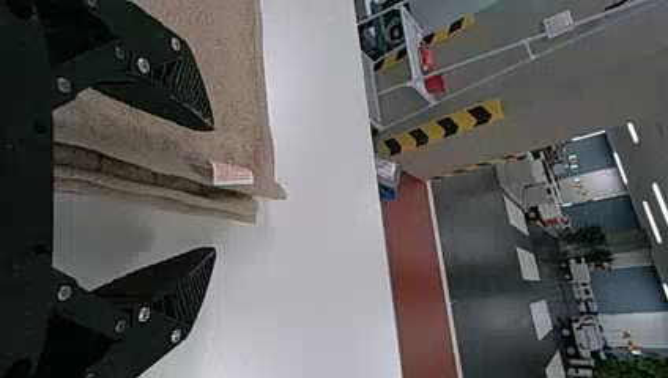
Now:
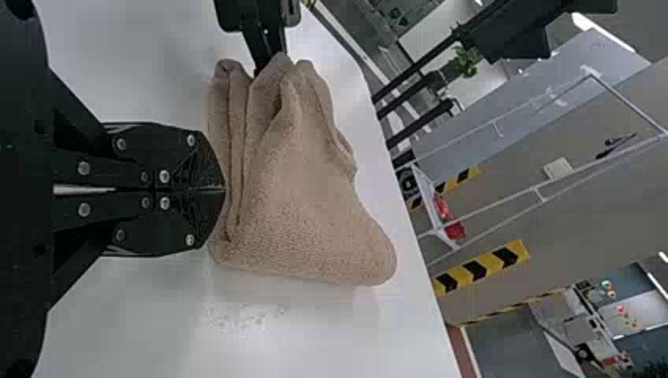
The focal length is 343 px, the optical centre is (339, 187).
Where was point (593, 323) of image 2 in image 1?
[549, 191]
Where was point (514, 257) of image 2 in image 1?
[488, 116]
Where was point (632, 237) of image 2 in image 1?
[608, 104]
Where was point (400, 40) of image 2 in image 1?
out of view
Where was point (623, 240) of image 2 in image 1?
[598, 106]
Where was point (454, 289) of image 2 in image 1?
[425, 143]
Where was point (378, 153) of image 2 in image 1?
out of view
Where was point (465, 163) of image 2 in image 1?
[461, 12]
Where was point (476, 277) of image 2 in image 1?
[447, 134]
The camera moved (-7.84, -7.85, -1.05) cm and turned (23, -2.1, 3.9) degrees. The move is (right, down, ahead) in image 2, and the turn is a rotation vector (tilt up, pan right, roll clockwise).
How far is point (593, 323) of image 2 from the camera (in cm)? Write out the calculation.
Same point in image 1: (549, 191)
Lens distortion: small
With the camera's turn undone = (549, 191) rotated by (-23, 2.1, -3.9) degrees = (590, 322)
Shift in x = 590 - 593 = -3 px, too small to triangulate
Estimated depth ≈ 718.5 cm
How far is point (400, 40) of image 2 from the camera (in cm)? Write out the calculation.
Same point in image 1: out of view, so can't triangulate
Estimated depth ≈ 897.2 cm
